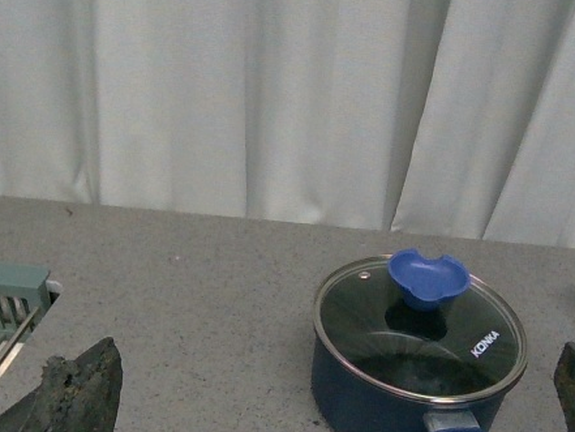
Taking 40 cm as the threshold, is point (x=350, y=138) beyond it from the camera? yes
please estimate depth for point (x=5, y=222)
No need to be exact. 67 cm
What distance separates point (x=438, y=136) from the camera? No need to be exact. 62 cm
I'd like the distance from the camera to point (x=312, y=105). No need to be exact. 64 cm
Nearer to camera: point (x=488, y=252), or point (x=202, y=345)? point (x=202, y=345)
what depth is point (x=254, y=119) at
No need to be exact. 66 cm
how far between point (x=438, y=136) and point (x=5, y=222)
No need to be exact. 55 cm
